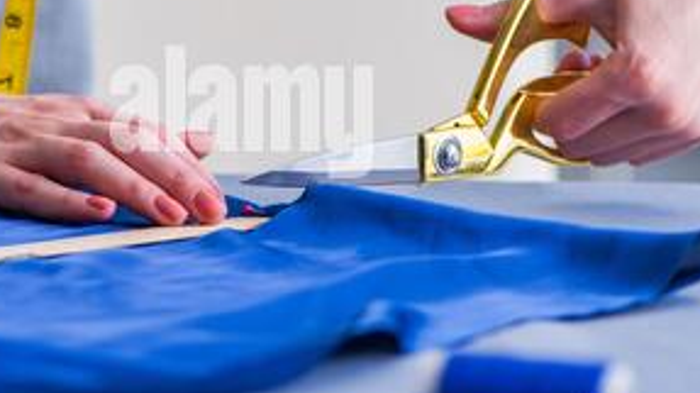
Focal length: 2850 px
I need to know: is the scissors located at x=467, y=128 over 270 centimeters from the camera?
No.

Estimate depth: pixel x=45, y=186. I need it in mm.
Somewhere near 1382 millimeters.

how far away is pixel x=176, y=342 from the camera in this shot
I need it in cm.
Roughly 108.6 centimeters.

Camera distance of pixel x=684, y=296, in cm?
It's roughly 123.0 centimeters from the lens.

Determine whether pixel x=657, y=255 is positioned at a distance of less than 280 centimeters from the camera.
Yes.

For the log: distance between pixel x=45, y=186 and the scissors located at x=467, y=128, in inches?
Best guess: 8.4 inches.

